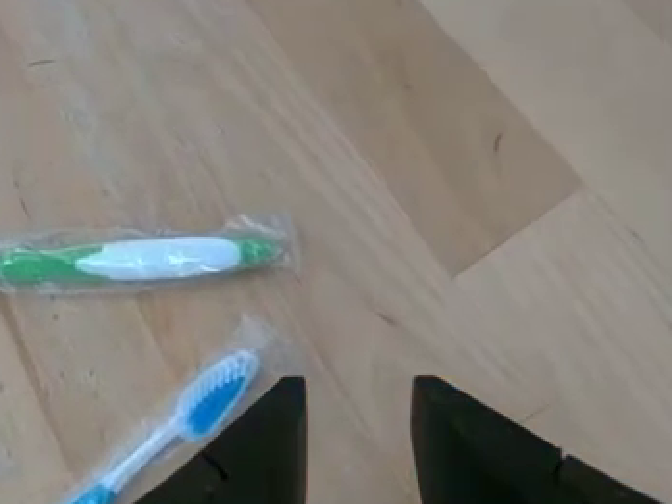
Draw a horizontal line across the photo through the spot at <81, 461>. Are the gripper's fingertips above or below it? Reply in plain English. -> The gripper's fingertips appear above the spot at <81, 461> in the photo.
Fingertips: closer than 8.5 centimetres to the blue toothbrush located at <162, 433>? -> no
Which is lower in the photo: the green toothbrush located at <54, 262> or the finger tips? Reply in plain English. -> The finger tips are lower in the photo.
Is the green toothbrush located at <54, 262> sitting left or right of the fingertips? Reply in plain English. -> Left, I think.
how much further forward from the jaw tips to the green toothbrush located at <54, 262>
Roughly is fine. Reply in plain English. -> Estimated 12 centimetres.
